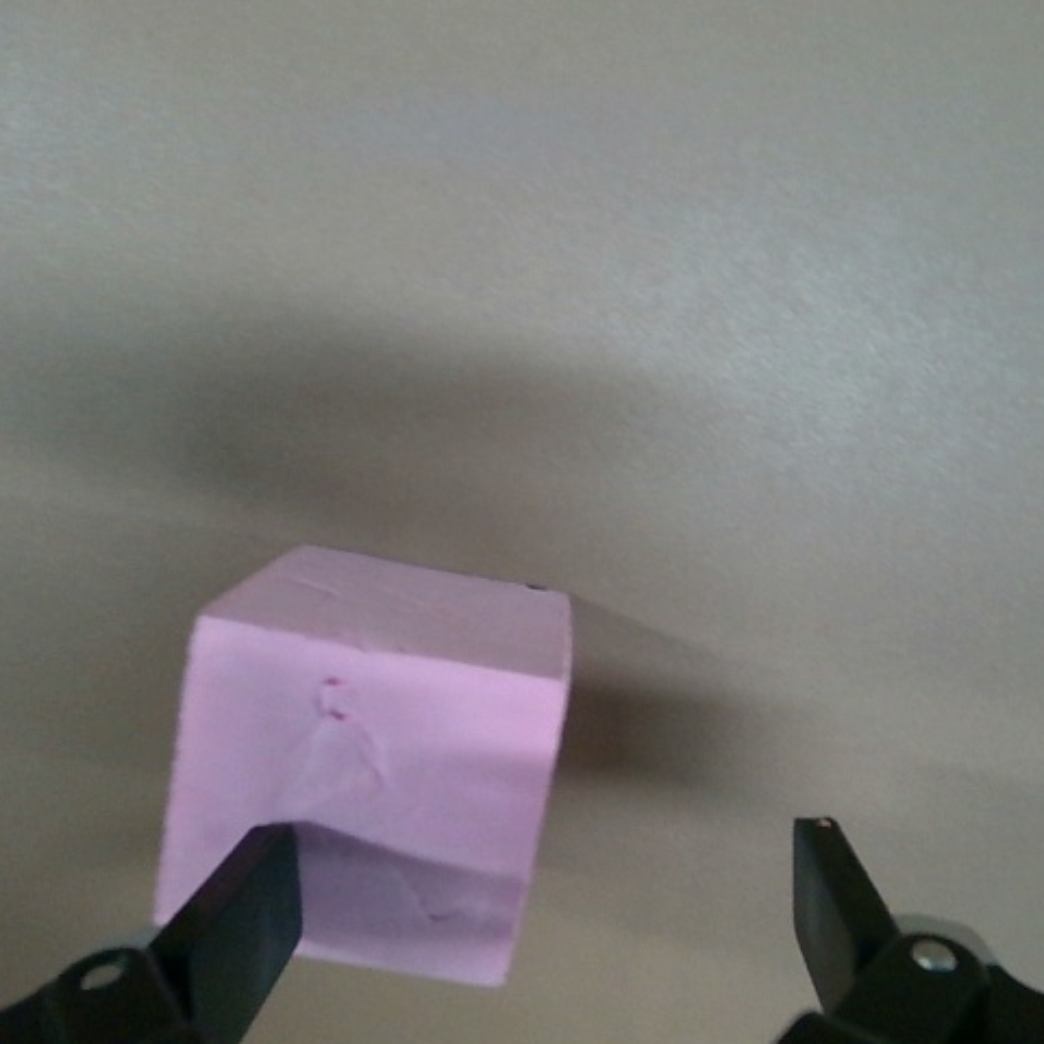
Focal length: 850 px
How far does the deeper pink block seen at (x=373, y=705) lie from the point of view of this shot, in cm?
13.8 cm, roughly.

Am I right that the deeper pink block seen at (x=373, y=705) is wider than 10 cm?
no

